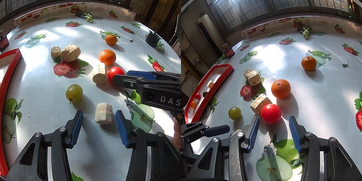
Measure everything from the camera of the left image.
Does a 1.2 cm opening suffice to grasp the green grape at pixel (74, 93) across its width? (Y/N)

N.

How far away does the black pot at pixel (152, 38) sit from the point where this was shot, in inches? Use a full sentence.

The z-distance from the camera to the black pot at pixel (152, 38) is 11.3 in.

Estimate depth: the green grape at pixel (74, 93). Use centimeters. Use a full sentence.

The green grape at pixel (74, 93) lies at roughly 12.1 cm from the camera.

